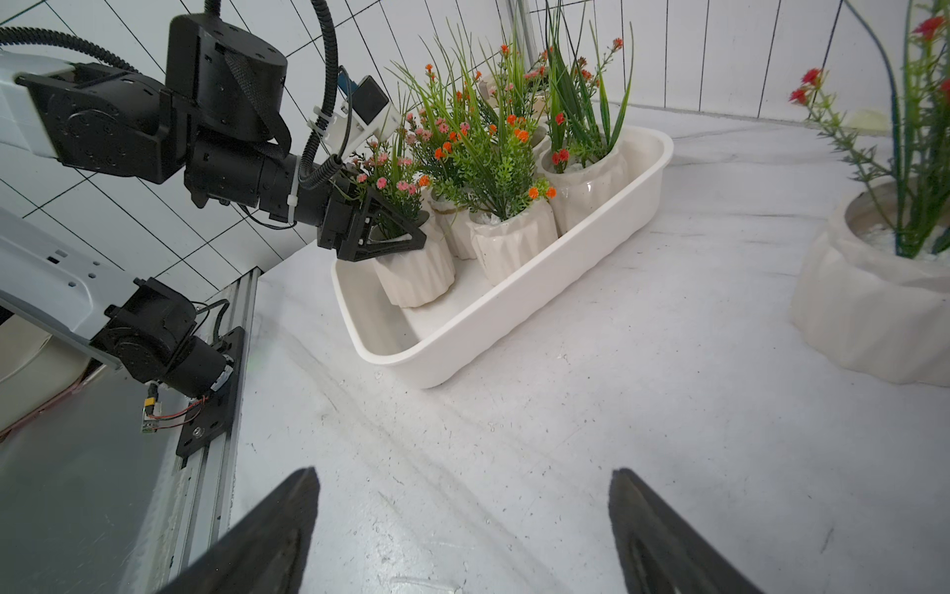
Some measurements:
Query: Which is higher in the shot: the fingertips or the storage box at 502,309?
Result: the storage box at 502,309
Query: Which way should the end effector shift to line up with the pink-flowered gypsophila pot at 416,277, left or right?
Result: left
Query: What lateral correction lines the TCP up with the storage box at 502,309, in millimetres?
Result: right 33 mm
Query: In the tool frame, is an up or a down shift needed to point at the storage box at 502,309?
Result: down
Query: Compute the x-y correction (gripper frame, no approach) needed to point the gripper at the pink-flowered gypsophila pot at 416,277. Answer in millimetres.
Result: left 54 mm, down 61 mm
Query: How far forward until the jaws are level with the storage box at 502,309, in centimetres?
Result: around 18.8 cm
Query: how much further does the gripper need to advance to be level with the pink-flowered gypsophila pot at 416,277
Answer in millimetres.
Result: around 279 mm
